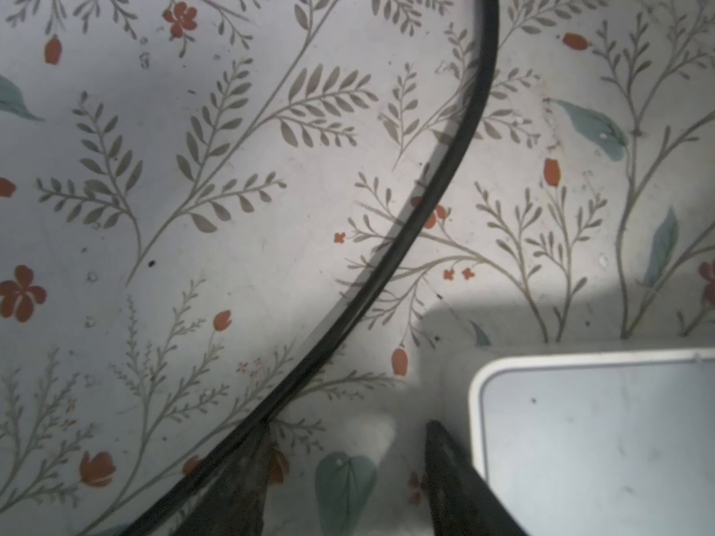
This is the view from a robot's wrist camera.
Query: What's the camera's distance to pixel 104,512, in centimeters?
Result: 9.3 cm
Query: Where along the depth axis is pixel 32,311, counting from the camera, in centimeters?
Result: 9.8 cm
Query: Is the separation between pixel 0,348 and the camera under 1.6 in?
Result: no
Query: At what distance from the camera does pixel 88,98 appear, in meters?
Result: 0.106 m
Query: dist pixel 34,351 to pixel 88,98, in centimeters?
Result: 8.5 cm
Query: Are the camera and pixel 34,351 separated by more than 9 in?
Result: no
